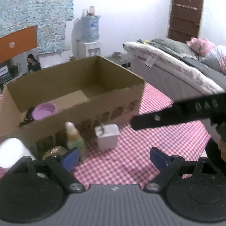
How far is the orange carton near (x=12, y=44) located from the point at (x=46, y=144) (inches)?
Answer:
41.9
How far is the white tube near (x=10, y=154) located from the green dropper bottle near (x=74, y=137) (inches)?
Answer:
4.2
How far is the white charger plug near (x=107, y=139) located from the purple bowl near (x=44, y=111) (inches)?
Answer:
8.8
How far is the bed near (x=183, y=69) located from the cardboard box near (x=96, y=118) (inches)?
Answer:
20.9
